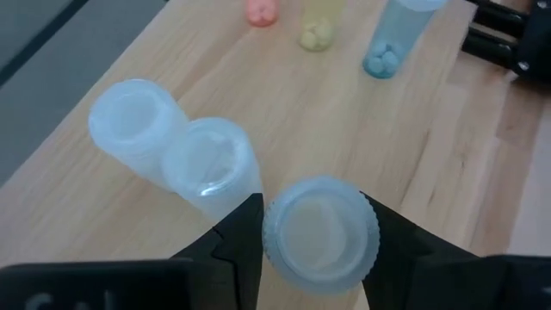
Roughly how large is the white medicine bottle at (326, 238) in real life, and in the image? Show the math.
Actual size ~ 3.0 cm
Edges: (281, 193), (364, 276)
Size in pixels = sqrt((364 - 281)**2 + (276 - 193)**2) = 117 px
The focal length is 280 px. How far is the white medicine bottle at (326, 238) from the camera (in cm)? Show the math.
Distance from the camera = focal length * actual size / size in pixels = 280 * 3.0 / 117 = 7.2 cm
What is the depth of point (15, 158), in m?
1.091
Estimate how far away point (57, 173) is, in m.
0.156
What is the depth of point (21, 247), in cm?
14.3
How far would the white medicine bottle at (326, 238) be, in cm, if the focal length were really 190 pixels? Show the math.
Distance from the camera = focal length * actual size / size in pixels = 190 * 3.0 / 117 = 4.9 cm
